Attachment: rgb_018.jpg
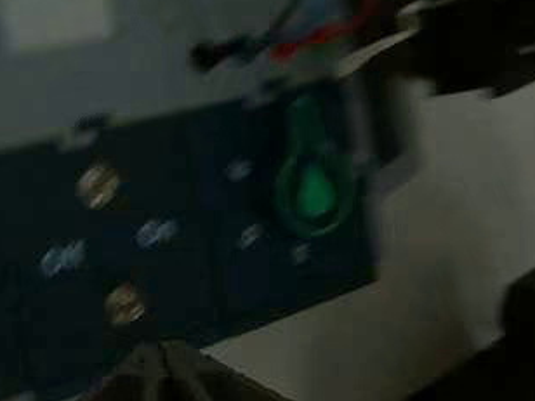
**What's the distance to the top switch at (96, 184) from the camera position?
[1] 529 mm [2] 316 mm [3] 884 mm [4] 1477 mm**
2

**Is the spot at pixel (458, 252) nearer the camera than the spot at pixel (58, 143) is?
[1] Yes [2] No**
2

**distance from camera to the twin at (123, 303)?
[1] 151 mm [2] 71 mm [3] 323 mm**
3

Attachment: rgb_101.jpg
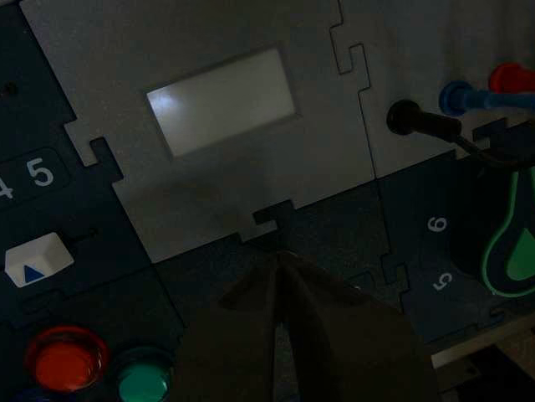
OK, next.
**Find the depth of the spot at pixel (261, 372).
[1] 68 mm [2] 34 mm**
1

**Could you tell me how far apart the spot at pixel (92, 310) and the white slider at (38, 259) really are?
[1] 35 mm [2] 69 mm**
1

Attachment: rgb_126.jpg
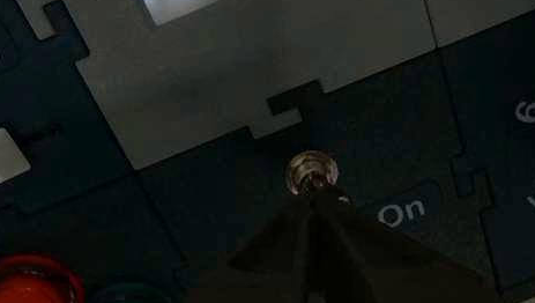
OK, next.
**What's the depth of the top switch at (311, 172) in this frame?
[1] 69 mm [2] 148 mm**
2

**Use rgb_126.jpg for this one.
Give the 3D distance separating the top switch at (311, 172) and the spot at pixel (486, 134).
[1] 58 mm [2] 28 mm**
1

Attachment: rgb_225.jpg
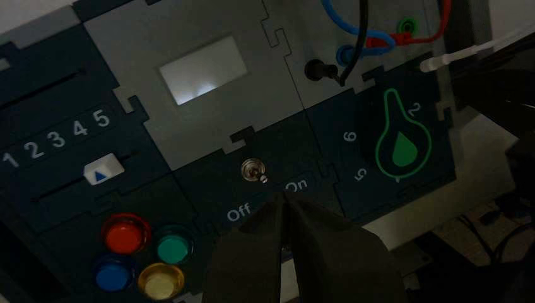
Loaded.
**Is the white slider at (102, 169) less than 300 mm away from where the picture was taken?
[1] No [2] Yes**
2

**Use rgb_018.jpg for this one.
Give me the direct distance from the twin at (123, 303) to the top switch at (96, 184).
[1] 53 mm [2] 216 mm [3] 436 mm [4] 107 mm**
1

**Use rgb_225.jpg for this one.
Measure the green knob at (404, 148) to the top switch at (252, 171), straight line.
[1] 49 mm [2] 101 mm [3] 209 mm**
2

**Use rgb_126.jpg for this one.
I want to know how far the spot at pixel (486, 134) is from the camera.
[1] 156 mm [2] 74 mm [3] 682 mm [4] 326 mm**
1

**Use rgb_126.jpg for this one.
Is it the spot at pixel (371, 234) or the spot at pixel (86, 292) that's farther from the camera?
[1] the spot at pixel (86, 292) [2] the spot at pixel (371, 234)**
1

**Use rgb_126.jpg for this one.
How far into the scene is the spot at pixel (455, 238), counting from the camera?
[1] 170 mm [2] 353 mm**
1

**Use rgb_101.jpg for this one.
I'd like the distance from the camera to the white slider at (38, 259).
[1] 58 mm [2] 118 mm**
2

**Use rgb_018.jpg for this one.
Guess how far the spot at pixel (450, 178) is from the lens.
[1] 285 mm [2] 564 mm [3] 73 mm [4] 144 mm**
2

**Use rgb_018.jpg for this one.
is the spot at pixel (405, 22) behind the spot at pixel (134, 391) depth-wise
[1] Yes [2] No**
1

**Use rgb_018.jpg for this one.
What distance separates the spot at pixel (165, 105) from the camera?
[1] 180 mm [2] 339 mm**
2

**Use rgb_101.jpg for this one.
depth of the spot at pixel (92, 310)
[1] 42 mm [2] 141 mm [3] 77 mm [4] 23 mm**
2

